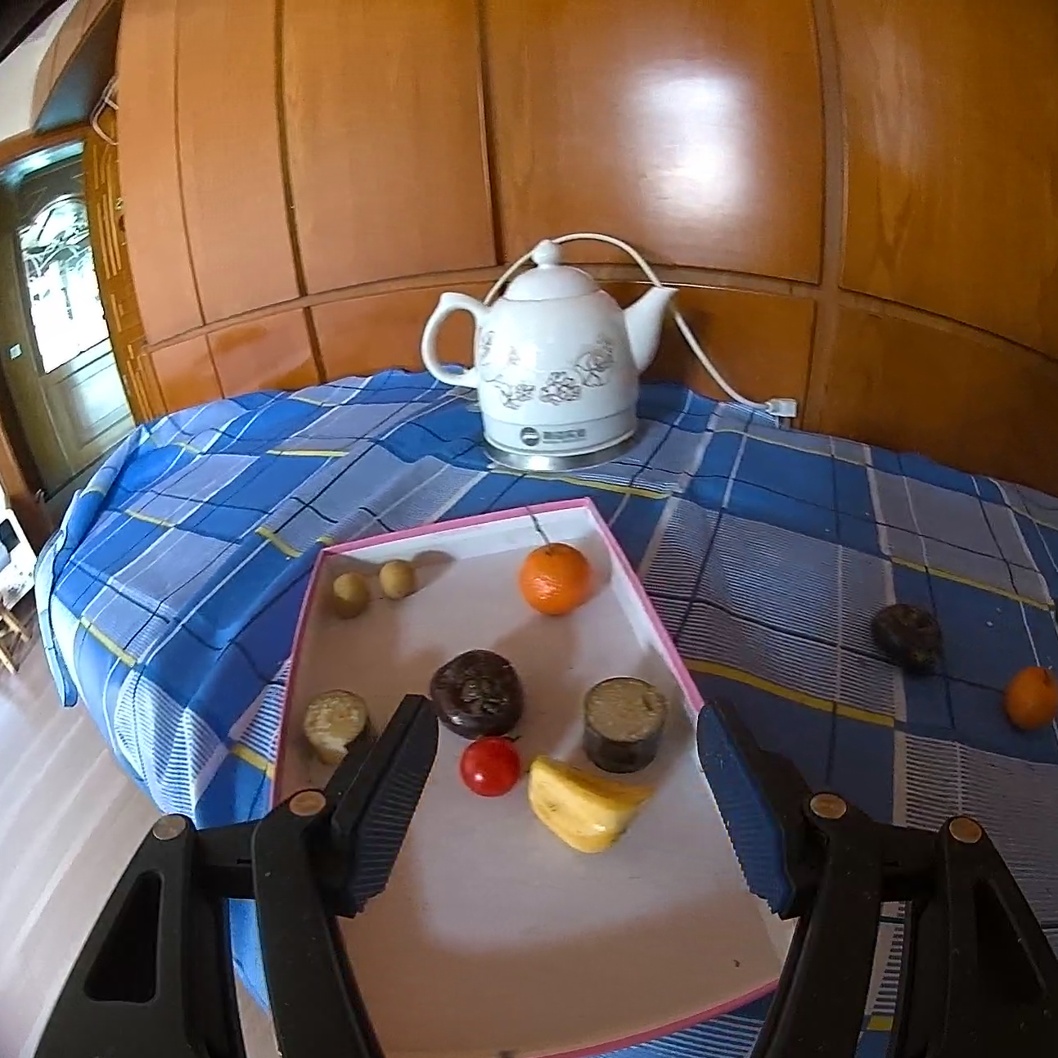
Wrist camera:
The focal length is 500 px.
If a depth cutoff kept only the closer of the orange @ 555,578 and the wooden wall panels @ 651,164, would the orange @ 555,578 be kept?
yes
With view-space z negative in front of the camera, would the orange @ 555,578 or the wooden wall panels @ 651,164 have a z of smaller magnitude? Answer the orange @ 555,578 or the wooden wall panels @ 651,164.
the orange
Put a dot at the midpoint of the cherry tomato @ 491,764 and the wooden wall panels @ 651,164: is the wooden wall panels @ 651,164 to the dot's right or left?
right
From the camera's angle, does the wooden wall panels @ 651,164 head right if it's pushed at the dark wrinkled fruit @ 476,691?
no
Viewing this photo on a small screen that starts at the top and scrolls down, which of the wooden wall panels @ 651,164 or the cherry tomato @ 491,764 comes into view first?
the wooden wall panels
